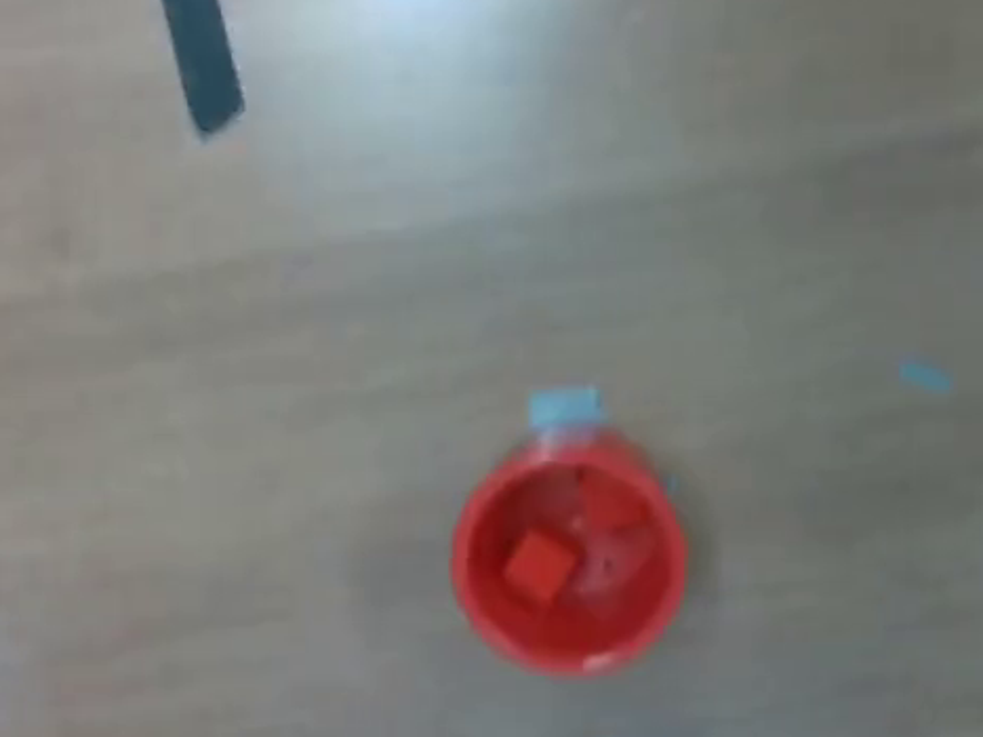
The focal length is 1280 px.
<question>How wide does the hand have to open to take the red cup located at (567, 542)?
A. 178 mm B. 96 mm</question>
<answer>B. 96 mm</answer>
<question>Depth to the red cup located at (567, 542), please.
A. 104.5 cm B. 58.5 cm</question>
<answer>B. 58.5 cm</answer>
